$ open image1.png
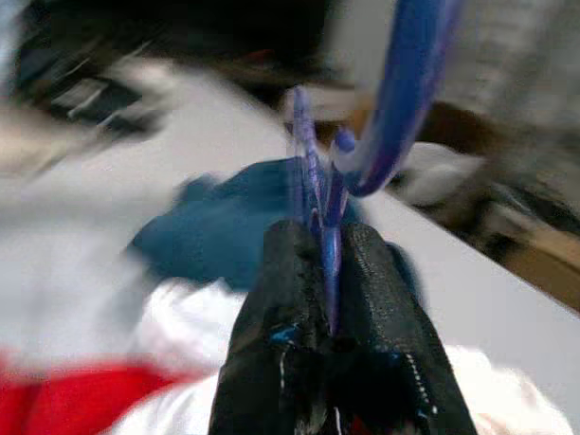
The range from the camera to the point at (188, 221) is 38.0 cm.
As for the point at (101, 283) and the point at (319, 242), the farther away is the point at (101, 283).
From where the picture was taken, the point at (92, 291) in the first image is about 36.2 cm away.
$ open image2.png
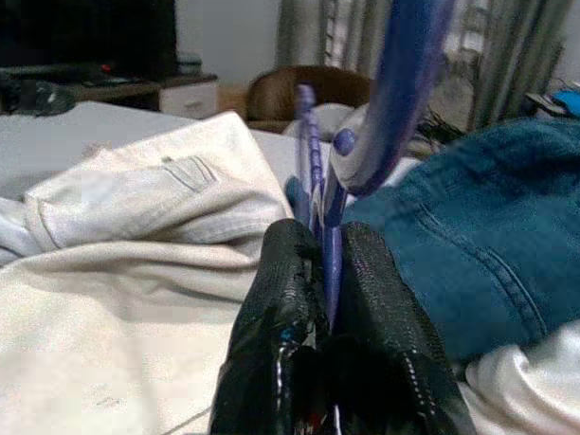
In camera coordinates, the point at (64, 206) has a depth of 31.1 cm.
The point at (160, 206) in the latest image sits 29.8 cm from the camera.
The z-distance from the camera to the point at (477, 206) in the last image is 28.1 cm.
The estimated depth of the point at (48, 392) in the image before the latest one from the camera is 26.6 cm.
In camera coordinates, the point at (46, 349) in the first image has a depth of 30.1 cm.
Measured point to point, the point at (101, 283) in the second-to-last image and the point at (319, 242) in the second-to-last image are 35.4 cm apart.
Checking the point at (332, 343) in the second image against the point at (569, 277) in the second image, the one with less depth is the point at (332, 343) in the second image.
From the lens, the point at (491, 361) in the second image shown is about 21.7 cm away.
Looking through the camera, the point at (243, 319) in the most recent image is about 6.6 cm away.
